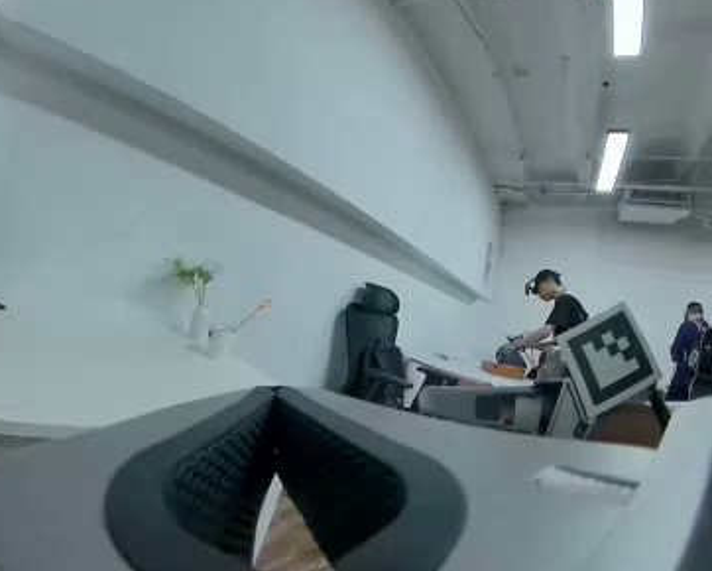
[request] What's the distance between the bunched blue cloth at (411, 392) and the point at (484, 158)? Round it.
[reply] can't see any bunched blue cloth
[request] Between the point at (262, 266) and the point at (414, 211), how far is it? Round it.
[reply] 119 centimetres
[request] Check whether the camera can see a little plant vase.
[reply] yes
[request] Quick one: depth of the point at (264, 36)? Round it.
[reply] 83 centimetres
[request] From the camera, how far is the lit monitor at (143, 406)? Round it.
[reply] no lit monitor visible
